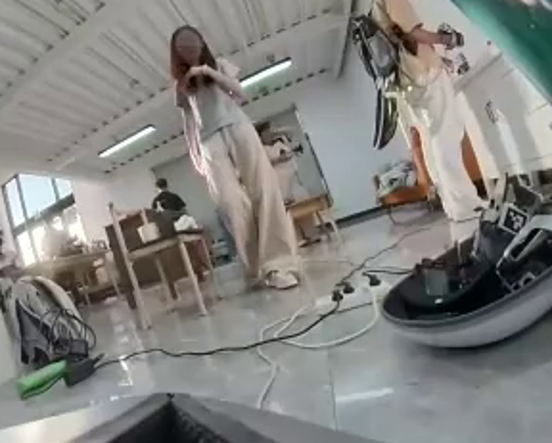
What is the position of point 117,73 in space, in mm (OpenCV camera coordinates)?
(-1986, -2089, 3323)

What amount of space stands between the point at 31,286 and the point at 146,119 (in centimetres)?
419.9

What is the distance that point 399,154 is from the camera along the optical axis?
15.190 ft

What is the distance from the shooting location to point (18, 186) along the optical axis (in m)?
3.601

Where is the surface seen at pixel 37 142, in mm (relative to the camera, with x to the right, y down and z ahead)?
(-3786, -1443, 3620)

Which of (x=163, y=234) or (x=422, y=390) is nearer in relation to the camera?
(x=422, y=390)

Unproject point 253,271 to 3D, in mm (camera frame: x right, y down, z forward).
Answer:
(-111, 267, 1560)

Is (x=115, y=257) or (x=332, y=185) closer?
(x=115, y=257)

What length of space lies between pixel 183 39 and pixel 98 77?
8.630ft

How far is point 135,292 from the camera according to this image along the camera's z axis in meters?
1.267

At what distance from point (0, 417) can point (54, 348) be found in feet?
1.520

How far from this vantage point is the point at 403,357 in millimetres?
511

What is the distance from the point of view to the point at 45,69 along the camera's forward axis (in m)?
2.284

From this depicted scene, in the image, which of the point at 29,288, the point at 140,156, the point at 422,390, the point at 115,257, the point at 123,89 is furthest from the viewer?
the point at 140,156

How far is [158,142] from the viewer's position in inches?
178.27

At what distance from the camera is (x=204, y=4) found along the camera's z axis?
296.1 cm

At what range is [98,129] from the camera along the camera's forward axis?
167.64 inches

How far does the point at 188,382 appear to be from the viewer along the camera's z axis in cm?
60.7

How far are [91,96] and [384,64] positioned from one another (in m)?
3.755

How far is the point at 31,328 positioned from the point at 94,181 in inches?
153.05

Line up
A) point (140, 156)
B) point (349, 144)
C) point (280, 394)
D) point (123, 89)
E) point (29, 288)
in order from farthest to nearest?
point (349, 144), point (140, 156), point (123, 89), point (29, 288), point (280, 394)

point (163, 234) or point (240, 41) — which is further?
point (240, 41)

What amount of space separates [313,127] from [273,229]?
4.443m
